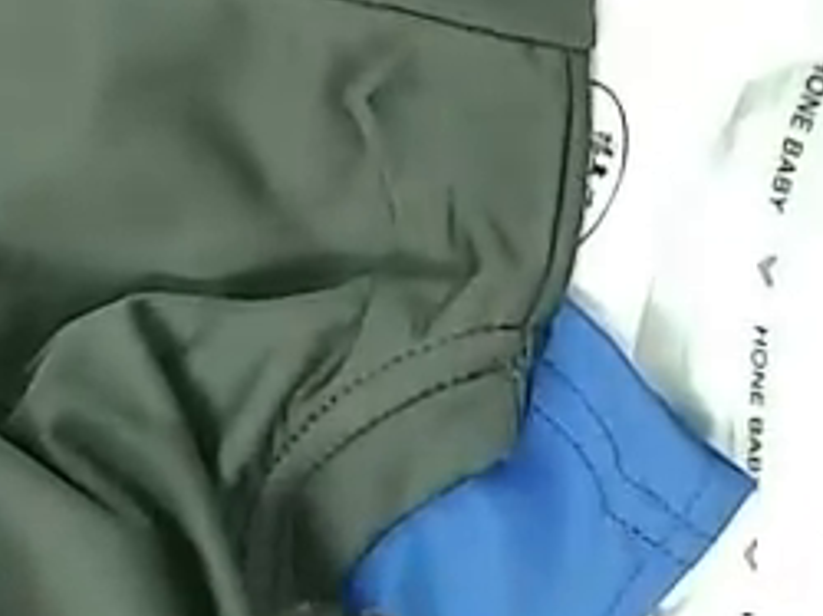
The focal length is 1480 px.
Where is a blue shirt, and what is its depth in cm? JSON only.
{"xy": [538, 548], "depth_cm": 25.1}
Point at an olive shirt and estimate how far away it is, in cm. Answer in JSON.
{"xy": [47, 202], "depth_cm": 25.4}
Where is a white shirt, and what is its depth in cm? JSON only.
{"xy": [758, 103], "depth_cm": 25.0}
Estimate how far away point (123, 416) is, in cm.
24.2
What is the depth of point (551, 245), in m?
0.251
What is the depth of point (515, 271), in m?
0.250
